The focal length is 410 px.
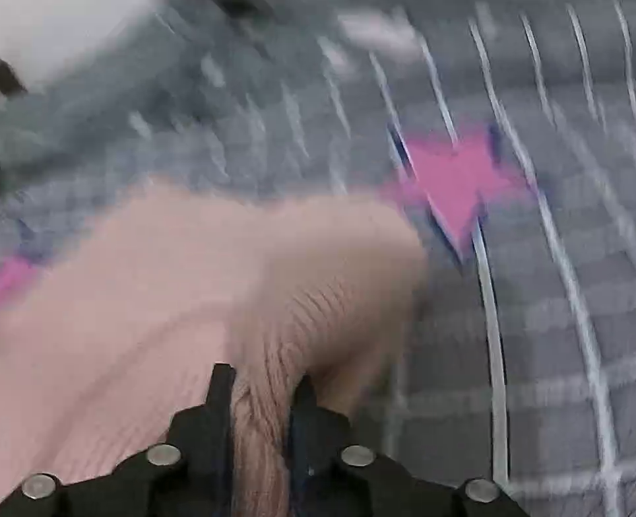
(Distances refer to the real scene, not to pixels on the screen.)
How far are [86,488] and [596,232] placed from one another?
0.758 ft

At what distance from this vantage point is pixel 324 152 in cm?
31.6

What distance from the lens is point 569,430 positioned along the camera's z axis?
0.116 meters

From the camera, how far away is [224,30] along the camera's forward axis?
37.4 centimetres

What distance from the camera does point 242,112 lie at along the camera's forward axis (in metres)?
0.371

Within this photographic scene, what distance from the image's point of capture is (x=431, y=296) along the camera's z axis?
192 millimetres

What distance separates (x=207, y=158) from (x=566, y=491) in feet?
1.235

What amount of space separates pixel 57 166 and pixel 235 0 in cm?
30.1

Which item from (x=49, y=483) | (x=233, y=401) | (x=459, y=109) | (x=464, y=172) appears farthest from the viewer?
(x=459, y=109)

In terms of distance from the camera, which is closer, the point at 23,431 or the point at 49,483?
the point at 49,483

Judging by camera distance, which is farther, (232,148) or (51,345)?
(232,148)

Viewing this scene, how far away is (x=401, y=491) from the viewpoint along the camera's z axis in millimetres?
70

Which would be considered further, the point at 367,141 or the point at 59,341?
the point at 367,141

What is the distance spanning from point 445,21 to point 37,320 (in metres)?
0.367

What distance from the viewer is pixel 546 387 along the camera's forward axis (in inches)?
5.27

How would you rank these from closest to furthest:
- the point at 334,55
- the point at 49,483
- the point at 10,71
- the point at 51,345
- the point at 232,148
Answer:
1. the point at 49,483
2. the point at 51,345
3. the point at 334,55
4. the point at 232,148
5. the point at 10,71

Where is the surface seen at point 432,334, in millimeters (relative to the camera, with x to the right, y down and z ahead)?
(52, 33, 175)

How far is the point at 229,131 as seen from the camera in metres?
0.373

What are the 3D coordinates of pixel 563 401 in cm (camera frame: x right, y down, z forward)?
(9.4, 5.1, 12.6)

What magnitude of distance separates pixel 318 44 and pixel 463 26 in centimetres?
13.1

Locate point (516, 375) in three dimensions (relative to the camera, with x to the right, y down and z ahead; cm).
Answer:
(8.0, 4.5, 14.3)

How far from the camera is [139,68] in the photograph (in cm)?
39.9

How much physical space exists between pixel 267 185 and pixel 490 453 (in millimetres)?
251
